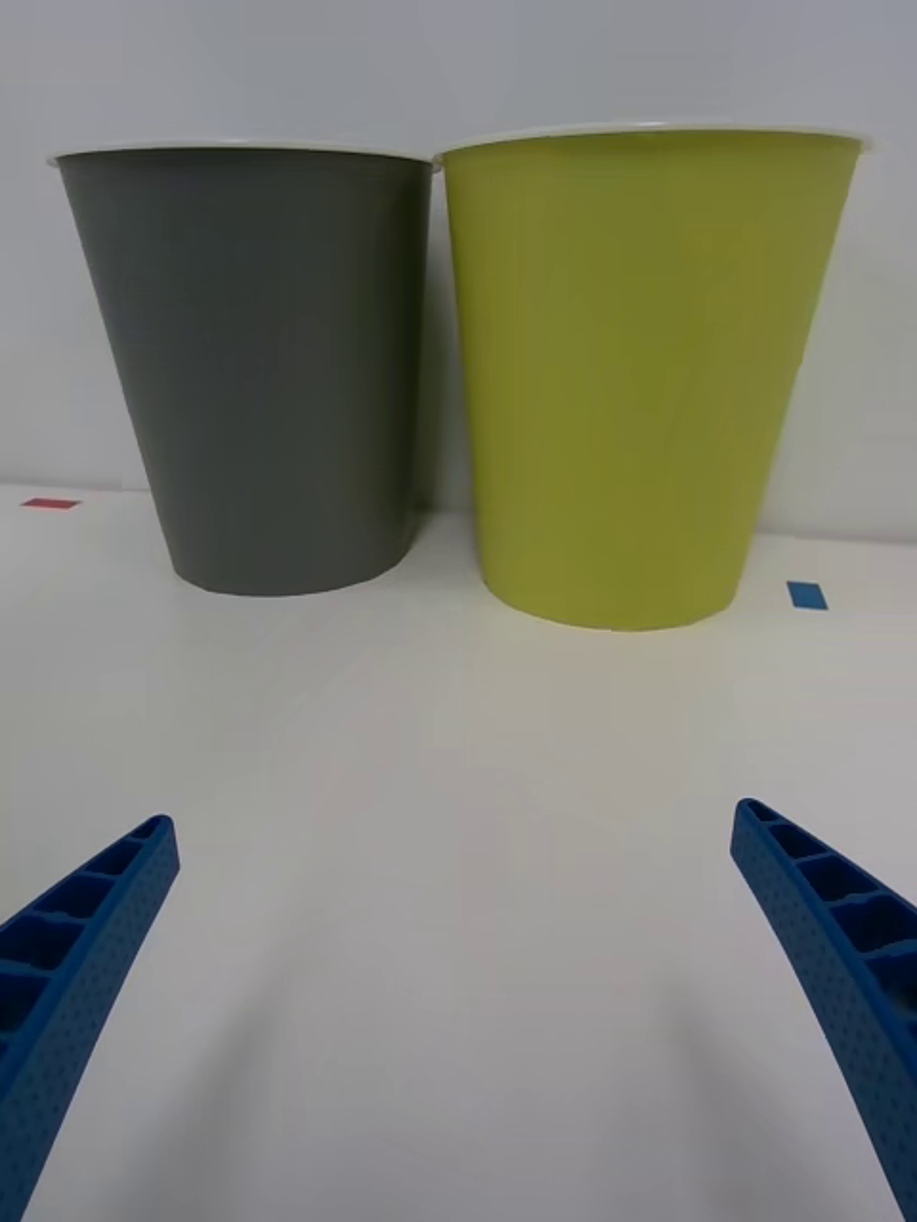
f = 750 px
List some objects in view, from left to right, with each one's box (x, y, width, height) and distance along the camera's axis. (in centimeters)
dark gray cup: [52, 145, 380, 451], 35.7 cm
yellow-green cup: [441, 126, 423, 504], 31.9 cm

